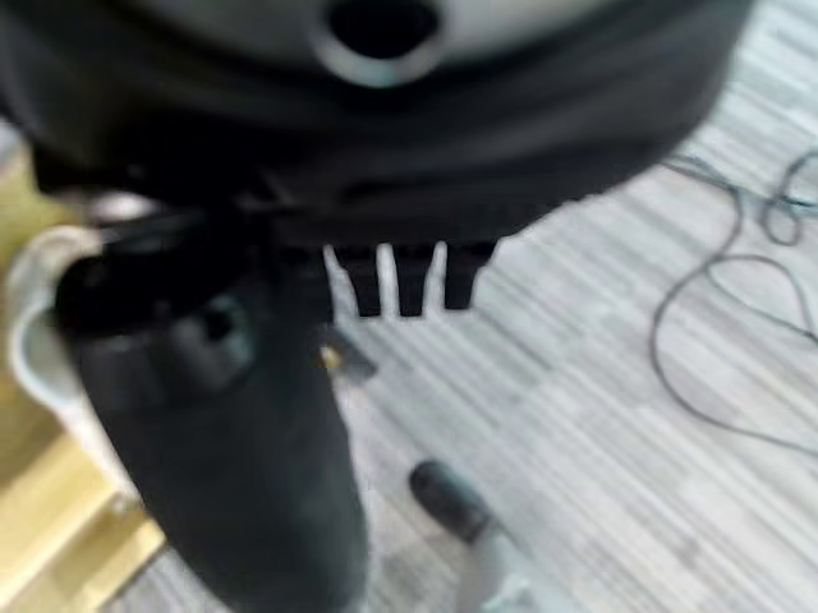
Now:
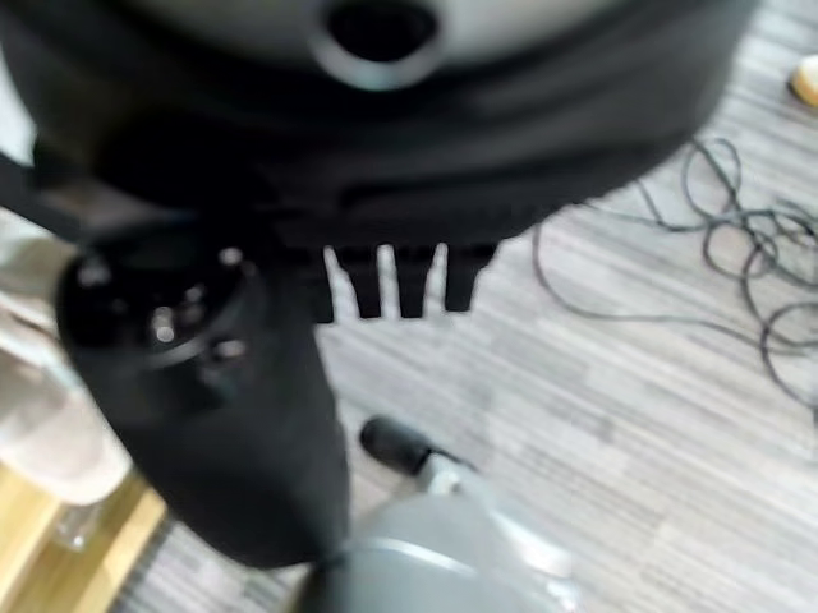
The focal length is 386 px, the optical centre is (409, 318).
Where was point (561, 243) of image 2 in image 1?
[686, 327]
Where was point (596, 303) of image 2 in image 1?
[712, 404]
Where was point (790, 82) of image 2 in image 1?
out of view
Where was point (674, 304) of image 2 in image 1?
[804, 430]
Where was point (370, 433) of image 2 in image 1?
[423, 477]
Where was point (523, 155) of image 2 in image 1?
on the gripper
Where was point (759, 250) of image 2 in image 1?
out of view
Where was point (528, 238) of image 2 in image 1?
[648, 309]
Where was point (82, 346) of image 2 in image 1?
on the gripper
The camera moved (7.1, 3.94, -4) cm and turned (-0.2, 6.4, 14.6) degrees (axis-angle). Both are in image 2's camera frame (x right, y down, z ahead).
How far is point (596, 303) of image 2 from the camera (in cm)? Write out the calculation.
In image 1: (712, 404)
Lens distortion: small
Without the rotation = (712, 404) rotated by (0.2, -6.4, -14.6) degrees = (658, 328)
Disparity in x = 658 − 596 = 62 px
Pixels from centre = 658 − 409 = 249 px
Depth = (focal length × move right − pixels from centre × move ahead) / disparity = (386 × 7.1 − 249 × (-4)) / 62 = (2740.6 − (-996)) / 62 = 3736.6 / 62 = 60.3 cm
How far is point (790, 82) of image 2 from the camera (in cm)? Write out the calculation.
In image 1: out of view, so can't triangulate
Depth ≈ 64.8 cm
